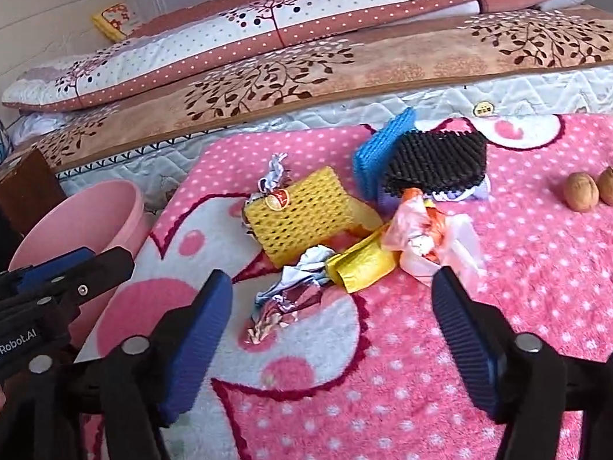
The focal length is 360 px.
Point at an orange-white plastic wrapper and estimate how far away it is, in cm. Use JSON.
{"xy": [431, 240], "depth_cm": 22.6}
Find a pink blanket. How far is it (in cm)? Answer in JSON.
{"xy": [341, 428], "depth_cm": 16.8}
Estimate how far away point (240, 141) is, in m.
0.46
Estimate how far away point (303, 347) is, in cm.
22.2
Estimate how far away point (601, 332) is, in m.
0.17
